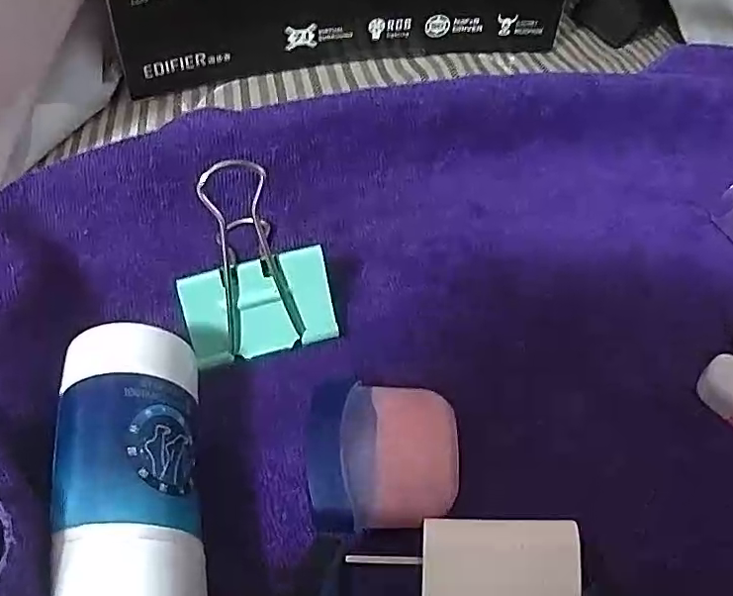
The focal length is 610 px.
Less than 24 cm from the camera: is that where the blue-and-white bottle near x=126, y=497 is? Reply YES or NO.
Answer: YES.
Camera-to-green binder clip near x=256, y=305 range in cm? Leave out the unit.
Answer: 16.4
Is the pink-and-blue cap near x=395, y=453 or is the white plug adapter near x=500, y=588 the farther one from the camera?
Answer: pink-and-blue cap
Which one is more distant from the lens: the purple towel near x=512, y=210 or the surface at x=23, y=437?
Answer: purple towel near x=512, y=210
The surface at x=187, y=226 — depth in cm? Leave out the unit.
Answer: 18.8
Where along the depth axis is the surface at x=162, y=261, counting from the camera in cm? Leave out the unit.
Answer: 18.5
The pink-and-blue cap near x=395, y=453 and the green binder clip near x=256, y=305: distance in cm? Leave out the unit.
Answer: 5.8
